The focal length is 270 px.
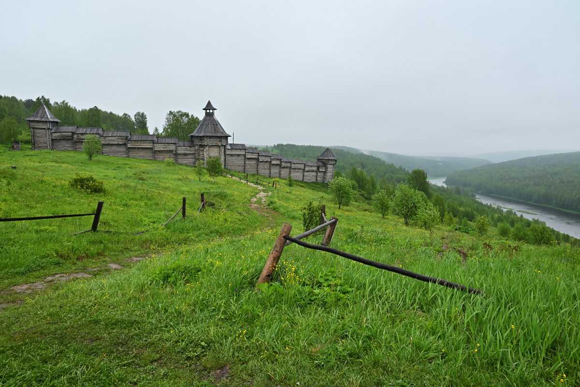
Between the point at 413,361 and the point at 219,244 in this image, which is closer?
the point at 413,361

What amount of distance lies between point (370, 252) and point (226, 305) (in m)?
4.81

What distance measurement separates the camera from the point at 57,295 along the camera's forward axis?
5.40 m

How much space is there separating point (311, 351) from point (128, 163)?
45.2 metres

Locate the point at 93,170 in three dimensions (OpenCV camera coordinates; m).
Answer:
(-20.94, -2.42, 28.77)

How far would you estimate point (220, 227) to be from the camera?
13938 mm

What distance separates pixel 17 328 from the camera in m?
4.12

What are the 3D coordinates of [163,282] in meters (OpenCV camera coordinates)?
(-2.64, 1.85, 5.63)

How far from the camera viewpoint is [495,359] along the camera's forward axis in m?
3.12

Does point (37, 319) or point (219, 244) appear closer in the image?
point (37, 319)

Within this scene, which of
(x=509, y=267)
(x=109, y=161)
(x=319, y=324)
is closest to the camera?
(x=319, y=324)

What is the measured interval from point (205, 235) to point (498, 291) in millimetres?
11270

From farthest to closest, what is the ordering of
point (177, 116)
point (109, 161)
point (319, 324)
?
point (177, 116), point (109, 161), point (319, 324)

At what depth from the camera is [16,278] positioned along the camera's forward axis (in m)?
6.77

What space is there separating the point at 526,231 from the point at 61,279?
72973 mm

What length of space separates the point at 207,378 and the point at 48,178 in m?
20.9

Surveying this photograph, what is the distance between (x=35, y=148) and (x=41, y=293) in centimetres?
5530

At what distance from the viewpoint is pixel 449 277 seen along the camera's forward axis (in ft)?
16.7

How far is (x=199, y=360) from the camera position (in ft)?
11.8

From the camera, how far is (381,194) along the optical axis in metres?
34.1

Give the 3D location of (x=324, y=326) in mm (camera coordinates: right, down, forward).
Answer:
(495, 1936, 3918)

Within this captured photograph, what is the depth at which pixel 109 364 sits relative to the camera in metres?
3.37

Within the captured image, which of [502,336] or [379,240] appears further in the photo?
[379,240]
